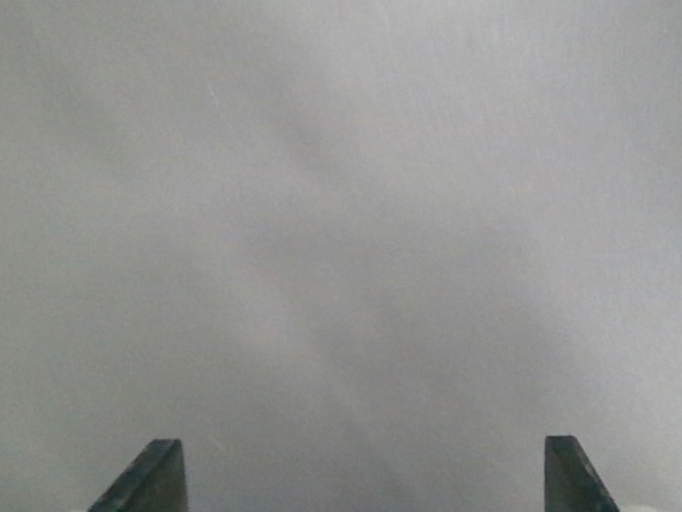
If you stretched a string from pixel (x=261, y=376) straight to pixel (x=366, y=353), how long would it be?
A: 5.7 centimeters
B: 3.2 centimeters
A: 5.7 centimeters
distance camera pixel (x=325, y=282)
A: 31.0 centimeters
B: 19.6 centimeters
A: 31.0 centimeters
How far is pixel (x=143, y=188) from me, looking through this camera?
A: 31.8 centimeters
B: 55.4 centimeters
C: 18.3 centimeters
A: 31.8 centimeters
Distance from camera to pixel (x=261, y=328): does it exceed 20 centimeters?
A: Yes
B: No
A: Yes
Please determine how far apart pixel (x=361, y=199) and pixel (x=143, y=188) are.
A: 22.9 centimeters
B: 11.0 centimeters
B: 11.0 centimeters
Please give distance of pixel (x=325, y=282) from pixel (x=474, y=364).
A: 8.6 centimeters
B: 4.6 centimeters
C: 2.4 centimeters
A: 8.6 centimeters
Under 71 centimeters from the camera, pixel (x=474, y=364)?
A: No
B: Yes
B: Yes
